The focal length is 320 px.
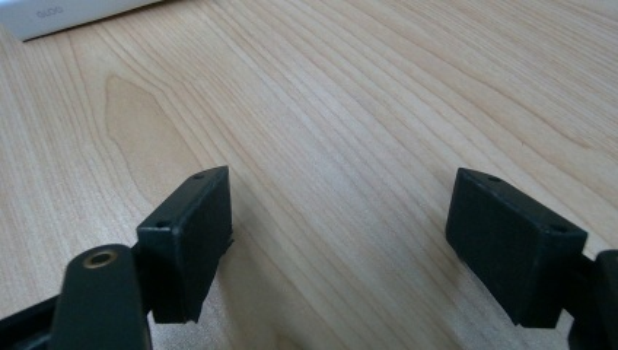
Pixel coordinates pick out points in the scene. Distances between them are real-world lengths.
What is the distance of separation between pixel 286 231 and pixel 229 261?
0.79 inches

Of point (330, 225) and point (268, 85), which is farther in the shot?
point (268, 85)

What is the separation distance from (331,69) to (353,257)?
8.2cm

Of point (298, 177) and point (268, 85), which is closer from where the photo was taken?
point (298, 177)

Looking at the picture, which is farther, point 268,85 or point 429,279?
point 268,85

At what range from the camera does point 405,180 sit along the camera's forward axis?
4.41 inches

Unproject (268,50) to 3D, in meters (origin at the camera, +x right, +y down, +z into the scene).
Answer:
(-0.018, -0.057, 0.144)

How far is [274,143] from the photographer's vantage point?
119 millimetres

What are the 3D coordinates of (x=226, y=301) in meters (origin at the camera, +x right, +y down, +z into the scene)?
(-0.024, 0.037, 0.092)

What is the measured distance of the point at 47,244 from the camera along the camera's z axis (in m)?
0.101

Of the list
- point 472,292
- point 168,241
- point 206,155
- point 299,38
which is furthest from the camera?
point 299,38

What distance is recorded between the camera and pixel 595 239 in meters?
0.101

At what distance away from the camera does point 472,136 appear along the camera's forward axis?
121 millimetres

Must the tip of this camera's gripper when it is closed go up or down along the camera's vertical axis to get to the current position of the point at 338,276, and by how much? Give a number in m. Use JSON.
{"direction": "down", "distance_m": 0.024}

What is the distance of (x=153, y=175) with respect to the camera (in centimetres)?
11.3

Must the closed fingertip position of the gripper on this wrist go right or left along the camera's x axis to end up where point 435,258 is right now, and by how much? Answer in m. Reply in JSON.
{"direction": "right", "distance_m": 0.031}

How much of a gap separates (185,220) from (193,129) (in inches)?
2.71

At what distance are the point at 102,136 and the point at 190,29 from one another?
2.63 inches

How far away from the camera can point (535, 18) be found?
15.5 cm

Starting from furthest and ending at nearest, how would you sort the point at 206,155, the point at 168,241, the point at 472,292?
the point at 206,155 > the point at 472,292 > the point at 168,241

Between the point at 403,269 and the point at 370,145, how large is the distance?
0.046m

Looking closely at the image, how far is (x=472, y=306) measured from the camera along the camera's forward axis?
91mm

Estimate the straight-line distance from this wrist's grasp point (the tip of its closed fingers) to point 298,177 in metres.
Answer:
0.014

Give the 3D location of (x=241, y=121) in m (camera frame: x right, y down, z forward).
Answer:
(-0.026, -0.021, 0.125)

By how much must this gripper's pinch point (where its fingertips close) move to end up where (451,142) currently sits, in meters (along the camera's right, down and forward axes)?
(0.045, -0.019, 0.007)

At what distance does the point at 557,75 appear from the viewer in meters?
0.136

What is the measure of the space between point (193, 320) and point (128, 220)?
0.178 ft
